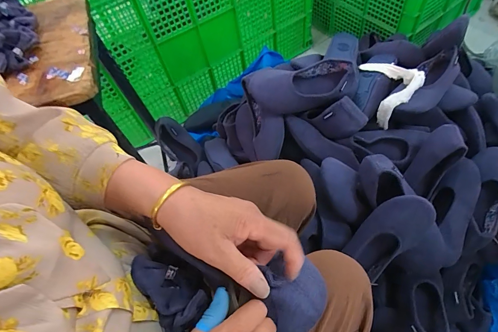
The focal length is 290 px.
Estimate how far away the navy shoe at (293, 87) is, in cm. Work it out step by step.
Edge pixels: (245, 95), (357, 78)
True size parallel to the image plane ≈ 25.7 cm
Size in pixels = √((357 - 245)² + (95 - 78)²) = 113 px
Depth = focal length × true size / size in pixels = 290 × 25.7 / 113 = 66.0 cm
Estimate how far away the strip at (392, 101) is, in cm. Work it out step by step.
Edge pixels: (359, 70), (423, 70)
True size parallel to the image plane ≈ 15.5 cm
Size in pixels = 423 - 359 = 64 px
Depth = focal length × true size / size in pixels = 290 × 15.5 / 64 = 70.2 cm
